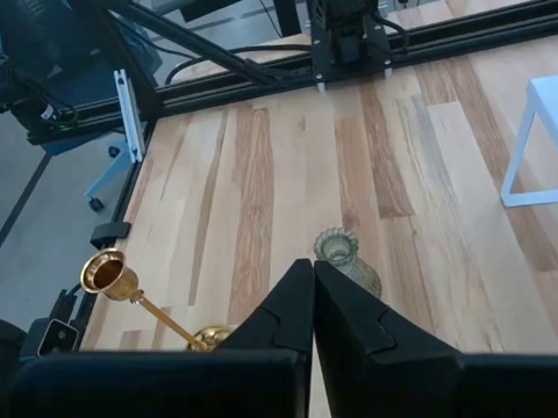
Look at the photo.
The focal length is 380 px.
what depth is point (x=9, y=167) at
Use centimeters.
231.6
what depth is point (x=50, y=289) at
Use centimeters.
161.9
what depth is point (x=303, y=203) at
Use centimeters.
48.4
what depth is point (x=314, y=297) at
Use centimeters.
8.1
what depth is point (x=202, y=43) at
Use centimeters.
58.5
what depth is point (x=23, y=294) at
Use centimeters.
164.1
